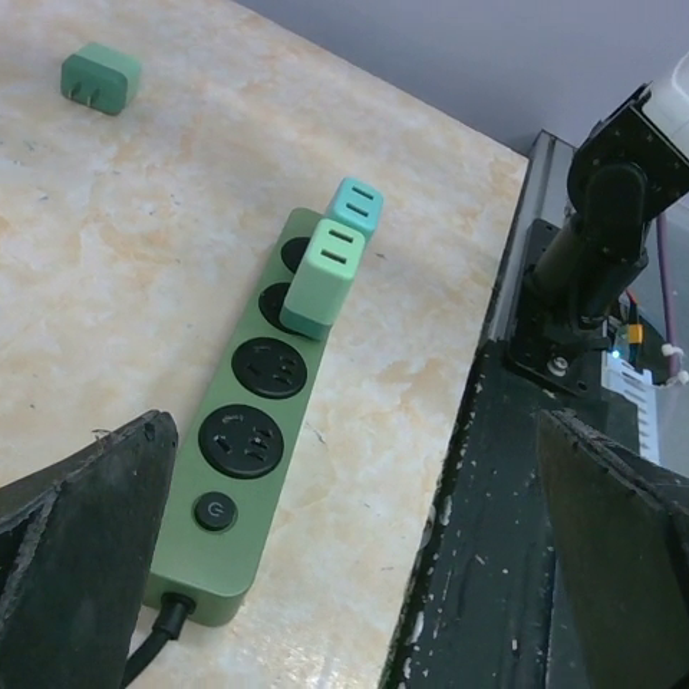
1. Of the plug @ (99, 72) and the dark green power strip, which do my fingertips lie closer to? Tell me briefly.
Pretty sure it's the dark green power strip.
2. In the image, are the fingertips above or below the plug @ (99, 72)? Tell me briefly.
In the image, the fingertips are below the plug @ (99, 72).
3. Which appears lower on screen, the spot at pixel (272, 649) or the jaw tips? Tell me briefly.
In the picture, the spot at pixel (272, 649) appears lower than the jaw tips.
